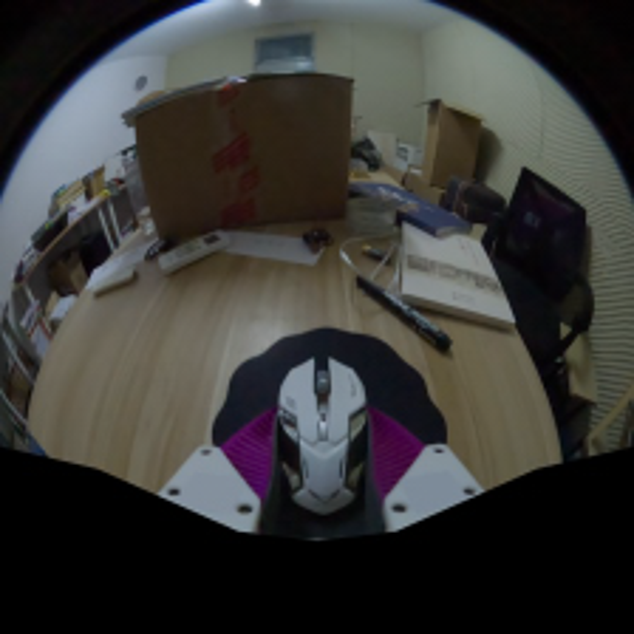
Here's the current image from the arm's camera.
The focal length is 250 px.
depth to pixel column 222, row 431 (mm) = 186
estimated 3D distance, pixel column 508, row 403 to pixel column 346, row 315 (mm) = 218
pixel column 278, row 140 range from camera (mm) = 347
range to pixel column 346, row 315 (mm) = 288
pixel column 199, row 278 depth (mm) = 345
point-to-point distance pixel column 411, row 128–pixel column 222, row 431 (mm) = 3832
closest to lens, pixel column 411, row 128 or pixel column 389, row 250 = pixel column 389, row 250
